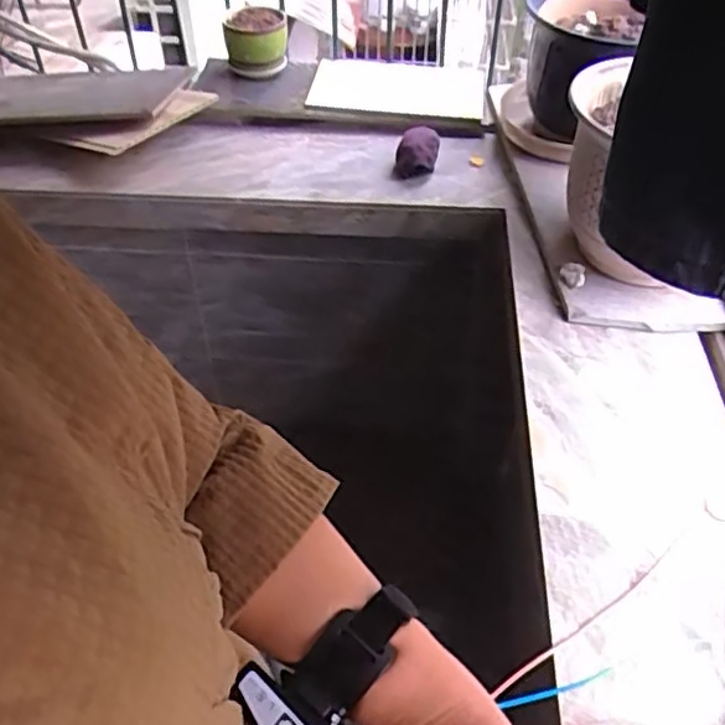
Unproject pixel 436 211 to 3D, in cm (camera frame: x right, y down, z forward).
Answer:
(12.3, -25.0, 117.7)

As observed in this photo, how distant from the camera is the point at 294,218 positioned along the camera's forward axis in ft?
3.928

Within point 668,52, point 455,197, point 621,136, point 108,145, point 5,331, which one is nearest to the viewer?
point 5,331

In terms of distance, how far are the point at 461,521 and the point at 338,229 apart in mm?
813

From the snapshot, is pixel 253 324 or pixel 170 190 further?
pixel 253 324

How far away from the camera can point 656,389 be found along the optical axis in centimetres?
90.1

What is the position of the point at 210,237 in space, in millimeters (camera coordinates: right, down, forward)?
(-293, -241, 1369)

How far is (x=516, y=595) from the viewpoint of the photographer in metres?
1.667

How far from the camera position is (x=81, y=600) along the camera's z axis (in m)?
0.201

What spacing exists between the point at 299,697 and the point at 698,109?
33.8cm

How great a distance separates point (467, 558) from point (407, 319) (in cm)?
61.5

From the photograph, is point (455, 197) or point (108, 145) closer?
point (455, 197)

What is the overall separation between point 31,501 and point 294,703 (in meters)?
0.227

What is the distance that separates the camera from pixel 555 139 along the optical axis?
1173mm

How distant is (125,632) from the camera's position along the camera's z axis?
21.0 centimetres

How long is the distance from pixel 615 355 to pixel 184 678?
816 millimetres

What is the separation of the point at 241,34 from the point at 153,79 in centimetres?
24.5

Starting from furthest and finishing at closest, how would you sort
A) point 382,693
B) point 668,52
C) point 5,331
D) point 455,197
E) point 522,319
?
point 455,197 → point 522,319 → point 382,693 → point 668,52 → point 5,331

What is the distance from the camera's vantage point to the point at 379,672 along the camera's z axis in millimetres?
369

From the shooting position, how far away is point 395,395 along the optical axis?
164.1 cm

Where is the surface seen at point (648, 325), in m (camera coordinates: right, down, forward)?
(0.388, -0.051, 0.972)

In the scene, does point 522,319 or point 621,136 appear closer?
point 621,136

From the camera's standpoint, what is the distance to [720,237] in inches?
11.74
